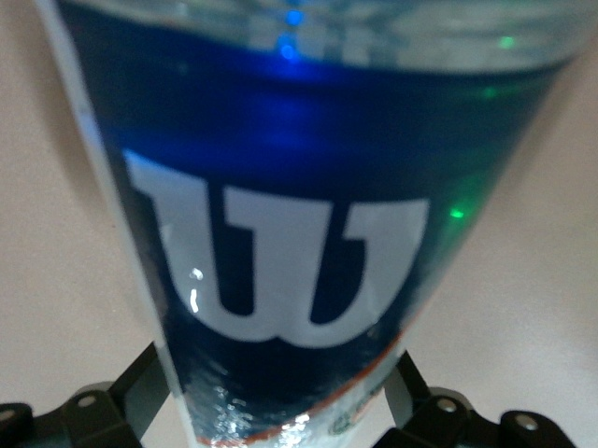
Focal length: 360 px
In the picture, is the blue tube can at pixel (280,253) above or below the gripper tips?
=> above
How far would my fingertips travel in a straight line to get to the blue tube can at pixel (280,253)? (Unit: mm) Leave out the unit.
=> 71
